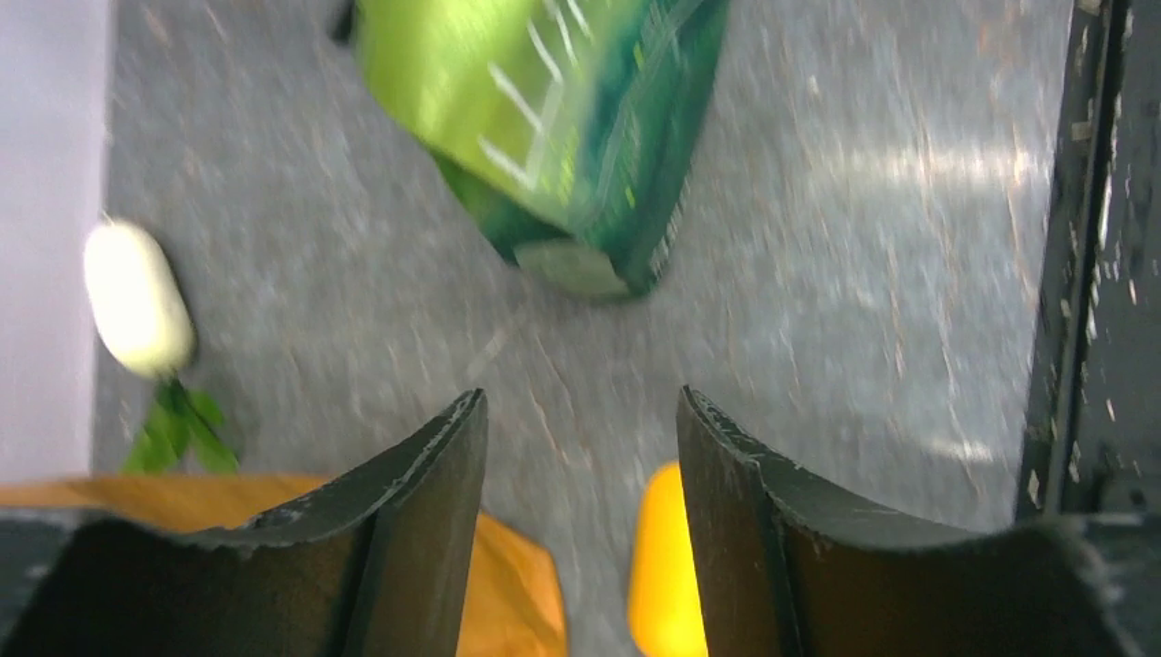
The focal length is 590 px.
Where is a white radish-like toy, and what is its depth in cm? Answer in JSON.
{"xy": [134, 297], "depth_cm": 44.8}
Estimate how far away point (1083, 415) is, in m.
0.307
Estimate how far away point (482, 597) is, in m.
0.355
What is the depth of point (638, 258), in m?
0.311
